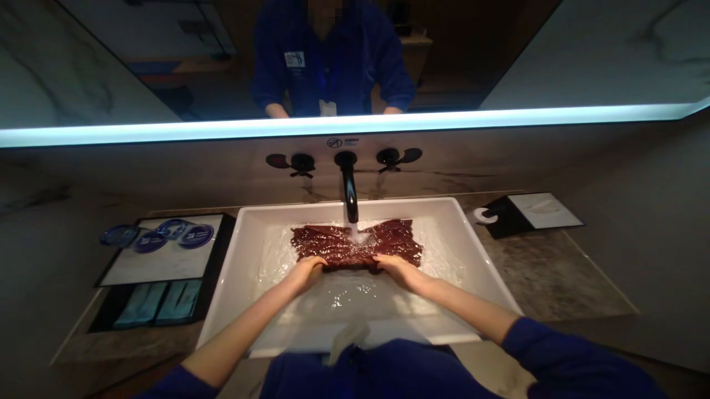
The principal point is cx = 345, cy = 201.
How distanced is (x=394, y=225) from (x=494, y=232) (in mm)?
364

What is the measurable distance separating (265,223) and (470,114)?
653mm

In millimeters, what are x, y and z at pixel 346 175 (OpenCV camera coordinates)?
(2, -76, 392)

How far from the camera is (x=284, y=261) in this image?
494mm

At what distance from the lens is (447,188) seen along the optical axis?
2.119ft

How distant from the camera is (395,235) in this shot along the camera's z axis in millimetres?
529

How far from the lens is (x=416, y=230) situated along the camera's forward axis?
22.03 inches

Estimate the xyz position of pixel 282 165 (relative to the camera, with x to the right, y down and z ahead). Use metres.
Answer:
(-0.154, -0.118, 0.430)

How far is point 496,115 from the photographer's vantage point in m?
0.39

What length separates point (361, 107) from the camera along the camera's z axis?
677mm

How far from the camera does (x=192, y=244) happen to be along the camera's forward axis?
500 mm

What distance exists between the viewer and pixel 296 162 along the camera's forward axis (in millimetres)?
405

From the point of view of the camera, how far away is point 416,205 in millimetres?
597

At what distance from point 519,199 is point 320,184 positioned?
602 millimetres

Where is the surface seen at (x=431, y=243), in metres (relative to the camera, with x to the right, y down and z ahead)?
(0.257, 0.169, 0.524)
